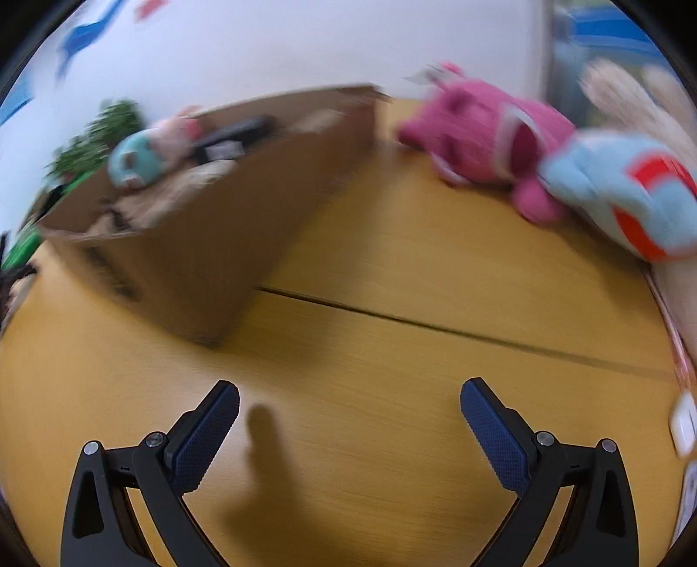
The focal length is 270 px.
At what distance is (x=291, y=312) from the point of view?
163mm

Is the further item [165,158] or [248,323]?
[165,158]

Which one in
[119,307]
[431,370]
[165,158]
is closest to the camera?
[431,370]

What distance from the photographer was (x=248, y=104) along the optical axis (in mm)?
349

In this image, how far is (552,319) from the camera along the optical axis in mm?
144

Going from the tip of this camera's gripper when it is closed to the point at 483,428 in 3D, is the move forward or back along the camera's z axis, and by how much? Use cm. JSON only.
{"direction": "back", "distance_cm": 4.4}

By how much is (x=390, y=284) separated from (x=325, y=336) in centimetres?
5.6

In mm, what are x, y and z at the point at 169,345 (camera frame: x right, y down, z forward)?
(-122, 30, 153)

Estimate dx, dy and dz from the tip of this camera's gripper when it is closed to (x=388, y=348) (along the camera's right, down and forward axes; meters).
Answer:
(0.021, -0.011, 0.015)

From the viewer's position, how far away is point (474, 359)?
0.135m

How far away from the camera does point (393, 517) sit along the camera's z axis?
88 mm

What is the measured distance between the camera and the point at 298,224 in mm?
206

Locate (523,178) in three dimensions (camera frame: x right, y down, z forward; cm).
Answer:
(16.9, -11.8, 19.8)

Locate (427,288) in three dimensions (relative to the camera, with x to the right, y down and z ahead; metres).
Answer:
(0.051, -0.008, 0.169)

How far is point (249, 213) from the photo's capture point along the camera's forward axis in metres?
0.143

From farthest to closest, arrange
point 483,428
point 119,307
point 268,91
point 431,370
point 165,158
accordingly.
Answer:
point 268,91 → point 165,158 → point 119,307 → point 431,370 → point 483,428

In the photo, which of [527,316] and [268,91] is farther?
[268,91]

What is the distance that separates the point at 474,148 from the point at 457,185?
2.42 inches

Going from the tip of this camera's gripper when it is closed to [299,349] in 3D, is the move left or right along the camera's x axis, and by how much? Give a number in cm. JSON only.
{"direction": "left", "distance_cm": 2.9}

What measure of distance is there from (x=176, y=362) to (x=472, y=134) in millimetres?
300

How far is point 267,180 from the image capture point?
14.8cm

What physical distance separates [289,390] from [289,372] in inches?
0.41

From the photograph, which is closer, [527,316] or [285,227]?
[527,316]

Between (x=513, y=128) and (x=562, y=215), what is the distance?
95mm

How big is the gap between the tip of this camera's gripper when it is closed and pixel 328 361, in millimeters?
18

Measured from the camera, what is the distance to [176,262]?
101 mm

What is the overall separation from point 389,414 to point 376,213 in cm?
16.9
